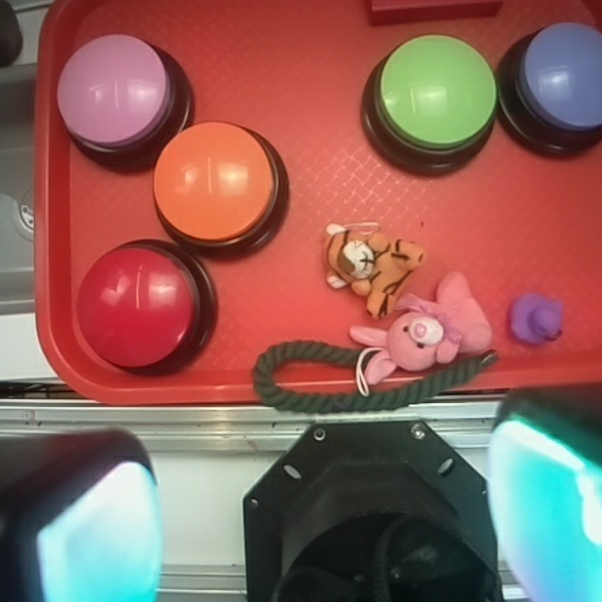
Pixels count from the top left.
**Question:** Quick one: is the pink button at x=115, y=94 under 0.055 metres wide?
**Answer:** no

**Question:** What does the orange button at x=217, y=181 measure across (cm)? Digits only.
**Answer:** 8.0

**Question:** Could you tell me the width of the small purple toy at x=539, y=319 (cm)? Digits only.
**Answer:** 3.1

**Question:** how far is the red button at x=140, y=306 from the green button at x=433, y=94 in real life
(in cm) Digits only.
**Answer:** 21.1

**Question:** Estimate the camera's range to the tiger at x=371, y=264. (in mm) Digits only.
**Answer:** 260

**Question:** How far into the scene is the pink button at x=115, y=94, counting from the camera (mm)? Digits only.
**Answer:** 260

